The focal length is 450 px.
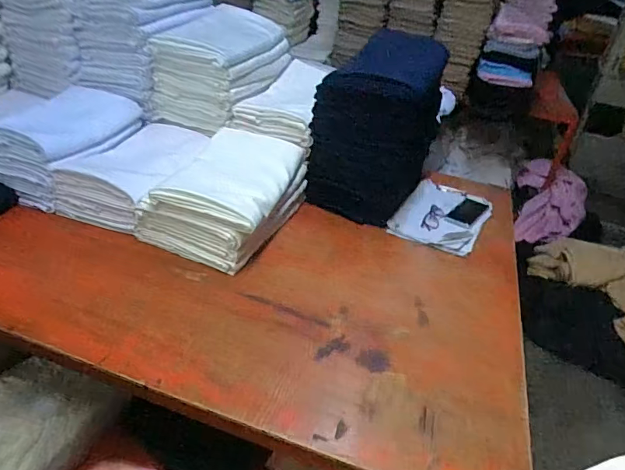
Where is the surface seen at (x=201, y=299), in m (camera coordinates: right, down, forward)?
(-0.230, 0.133, 0.930)

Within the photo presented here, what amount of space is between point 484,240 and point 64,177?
3.551 feet

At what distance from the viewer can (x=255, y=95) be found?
1383mm

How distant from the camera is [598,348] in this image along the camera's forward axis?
207.3 cm

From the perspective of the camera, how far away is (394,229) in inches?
48.54

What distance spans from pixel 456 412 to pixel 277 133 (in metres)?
0.859

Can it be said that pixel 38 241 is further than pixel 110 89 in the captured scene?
No

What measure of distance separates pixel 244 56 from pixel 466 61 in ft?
5.195

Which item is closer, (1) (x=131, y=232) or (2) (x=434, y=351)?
(2) (x=434, y=351)

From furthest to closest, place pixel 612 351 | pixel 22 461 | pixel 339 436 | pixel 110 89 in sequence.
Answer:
pixel 612 351 → pixel 110 89 → pixel 22 461 → pixel 339 436

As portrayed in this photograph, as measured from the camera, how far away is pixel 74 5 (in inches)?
53.83

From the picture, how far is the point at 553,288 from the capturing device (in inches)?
89.65

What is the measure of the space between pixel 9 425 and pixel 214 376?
2.529 ft

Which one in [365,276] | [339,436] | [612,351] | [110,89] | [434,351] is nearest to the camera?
[339,436]

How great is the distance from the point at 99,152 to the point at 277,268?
606 mm

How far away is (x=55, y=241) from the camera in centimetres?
107.9

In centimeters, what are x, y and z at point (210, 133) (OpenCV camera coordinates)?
(-29.8, -29.5, 130.1)

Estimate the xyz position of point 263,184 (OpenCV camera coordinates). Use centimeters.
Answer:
(-12.2, -12.4, 110.3)

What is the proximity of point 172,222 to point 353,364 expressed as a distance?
19.94 inches

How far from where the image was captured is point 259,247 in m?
1.122

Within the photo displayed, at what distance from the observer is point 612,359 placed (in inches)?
79.35

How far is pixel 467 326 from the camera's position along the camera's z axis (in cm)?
94.0

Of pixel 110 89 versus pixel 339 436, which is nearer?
pixel 339 436
